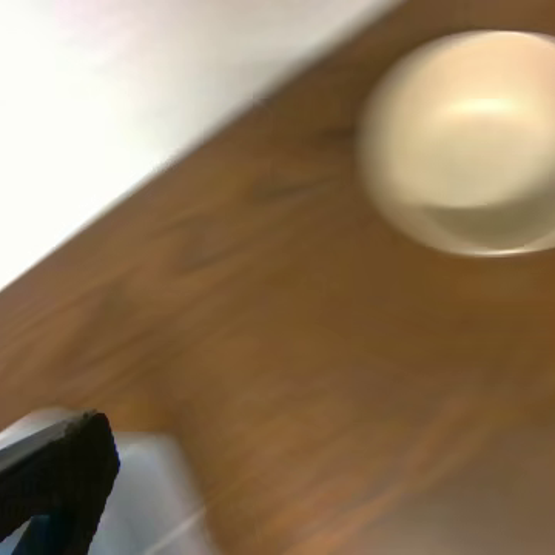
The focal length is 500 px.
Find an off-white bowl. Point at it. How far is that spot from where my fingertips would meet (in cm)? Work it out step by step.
Where the fingertips would meet: at (345, 459), depth ≈ 9.5 cm
Off-white bowl: at (500, 148), depth ≈ 39.4 cm
Ahead = object depth - fingertip depth = 39.4 - 9.5 = 29.9 cm
Right of the fingertips ≈ 12.1 cm
Down from the fingertips ≈ -13.5 cm
Straight-line distance = sqrt(ahead^2 + right^2 + down^2) = sqrt(29.9^2 + 12.1^2 + (-13.5)^2) = 35.0 cm
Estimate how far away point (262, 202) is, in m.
0.43
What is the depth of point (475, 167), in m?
0.40
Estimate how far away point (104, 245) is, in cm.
44.4
